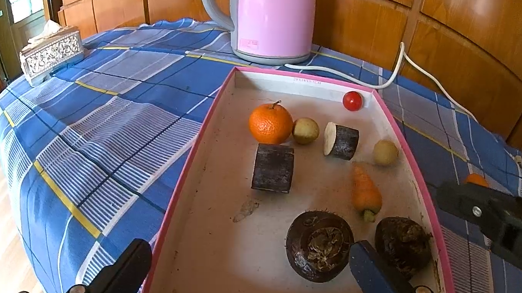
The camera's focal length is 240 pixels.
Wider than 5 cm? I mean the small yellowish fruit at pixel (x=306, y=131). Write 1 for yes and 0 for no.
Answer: 0
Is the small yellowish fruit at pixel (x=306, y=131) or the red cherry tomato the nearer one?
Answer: The small yellowish fruit.
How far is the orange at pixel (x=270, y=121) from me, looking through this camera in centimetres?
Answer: 19.4 cm.
